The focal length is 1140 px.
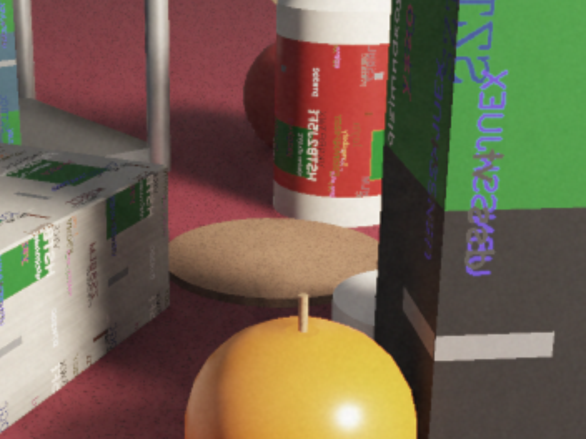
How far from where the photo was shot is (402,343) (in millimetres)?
346

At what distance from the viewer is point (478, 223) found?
299 millimetres

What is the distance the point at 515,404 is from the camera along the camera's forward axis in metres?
0.318

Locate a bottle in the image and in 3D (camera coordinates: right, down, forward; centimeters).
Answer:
[333,73], at (1.9, -6.9, 54.2)

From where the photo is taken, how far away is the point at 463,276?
0.303 metres

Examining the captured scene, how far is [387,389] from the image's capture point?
0.968ft

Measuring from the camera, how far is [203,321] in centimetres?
45.2

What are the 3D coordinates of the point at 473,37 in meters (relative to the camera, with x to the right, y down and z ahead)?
(0.044, -0.045, 0.282)

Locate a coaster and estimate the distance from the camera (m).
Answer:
[270,260], 0.508 m

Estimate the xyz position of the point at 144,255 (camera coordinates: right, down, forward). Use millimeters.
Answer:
(-58, 14, 437)

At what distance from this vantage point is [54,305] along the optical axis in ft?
1.251

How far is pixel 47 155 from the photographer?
454 mm
